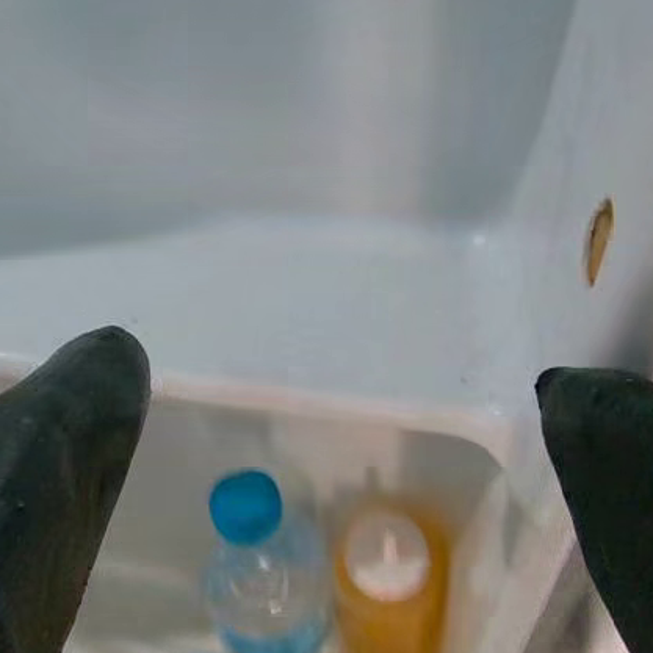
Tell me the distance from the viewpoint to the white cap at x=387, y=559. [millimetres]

276 mm

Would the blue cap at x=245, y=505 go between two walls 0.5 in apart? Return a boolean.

false

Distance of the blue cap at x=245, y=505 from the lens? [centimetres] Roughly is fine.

27 cm

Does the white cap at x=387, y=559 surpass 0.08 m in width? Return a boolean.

false

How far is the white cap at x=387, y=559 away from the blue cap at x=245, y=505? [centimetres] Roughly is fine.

7 cm

